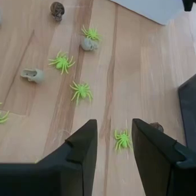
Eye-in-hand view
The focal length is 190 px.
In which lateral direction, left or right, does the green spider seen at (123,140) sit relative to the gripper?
Aligning the TCP with the green spider seen at (123,140) requires a shift to the right.
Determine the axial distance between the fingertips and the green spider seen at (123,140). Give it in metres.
To be level with the green spider seen at (123,140), the gripper must still advance 0.092 metres.
